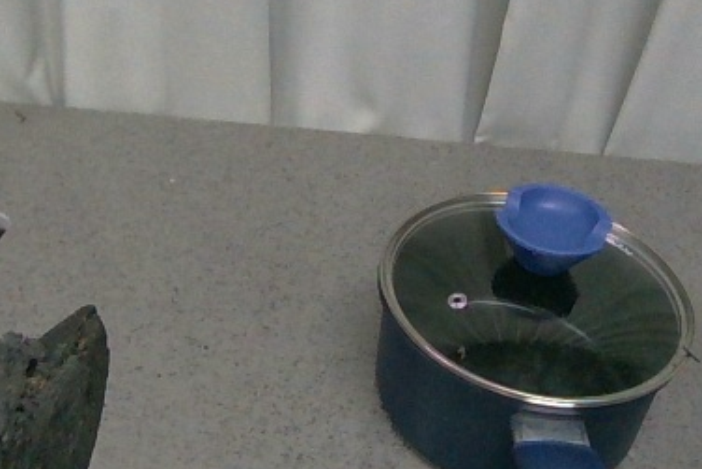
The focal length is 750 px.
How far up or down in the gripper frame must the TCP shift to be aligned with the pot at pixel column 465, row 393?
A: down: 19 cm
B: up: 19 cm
A: down: 19 cm

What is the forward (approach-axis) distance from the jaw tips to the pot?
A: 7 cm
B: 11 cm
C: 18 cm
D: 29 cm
C: 18 cm

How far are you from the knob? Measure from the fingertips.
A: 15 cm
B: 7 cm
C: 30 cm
C: 30 cm

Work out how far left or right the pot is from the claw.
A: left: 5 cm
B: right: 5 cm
B: right: 5 cm

